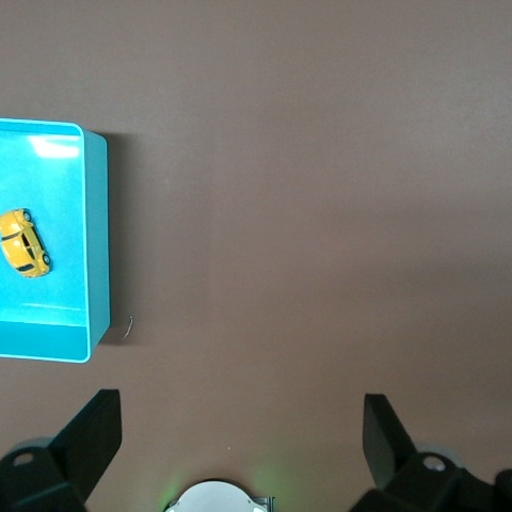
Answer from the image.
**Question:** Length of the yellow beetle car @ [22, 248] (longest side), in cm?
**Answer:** 10.5 centimetres.

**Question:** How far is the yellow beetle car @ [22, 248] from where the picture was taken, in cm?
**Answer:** 60.4 centimetres.

